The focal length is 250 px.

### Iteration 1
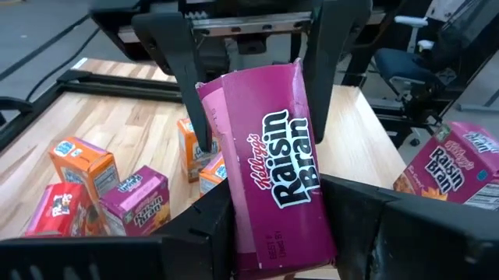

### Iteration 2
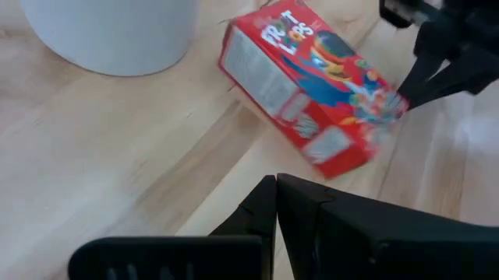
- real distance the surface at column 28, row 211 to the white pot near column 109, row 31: 0.092 metres.
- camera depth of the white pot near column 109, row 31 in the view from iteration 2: 0.126 metres.
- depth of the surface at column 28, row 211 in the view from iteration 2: 0.111 metres.
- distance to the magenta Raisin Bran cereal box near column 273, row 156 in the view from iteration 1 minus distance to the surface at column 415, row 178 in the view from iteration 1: -0.197 metres.
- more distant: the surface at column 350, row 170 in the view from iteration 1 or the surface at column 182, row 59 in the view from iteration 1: The surface at column 350, row 170 in the view from iteration 1.
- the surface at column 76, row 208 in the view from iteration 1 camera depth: 0.292 metres.
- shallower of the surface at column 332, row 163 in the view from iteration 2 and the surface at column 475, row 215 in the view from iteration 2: The surface at column 332, row 163 in the view from iteration 2.
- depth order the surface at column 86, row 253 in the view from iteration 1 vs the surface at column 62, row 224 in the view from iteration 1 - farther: The surface at column 62, row 224 in the view from iteration 1.
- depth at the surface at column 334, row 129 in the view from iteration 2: 0.153 metres.
